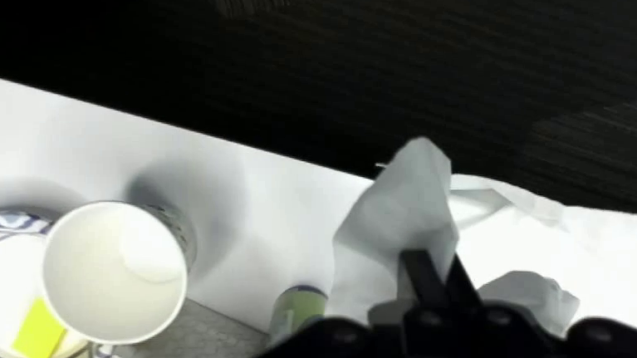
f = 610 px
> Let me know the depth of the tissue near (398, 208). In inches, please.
Around 7.0 in.
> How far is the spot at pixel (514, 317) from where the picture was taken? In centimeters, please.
Maybe 12.6 cm.
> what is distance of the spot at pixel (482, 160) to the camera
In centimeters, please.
Somewhere near 128.3 cm.
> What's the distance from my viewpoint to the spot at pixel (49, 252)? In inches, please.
About 14.2 in.
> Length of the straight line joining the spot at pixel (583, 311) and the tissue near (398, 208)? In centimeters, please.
About 37.9 cm, straight-line.
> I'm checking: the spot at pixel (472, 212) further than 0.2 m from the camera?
yes
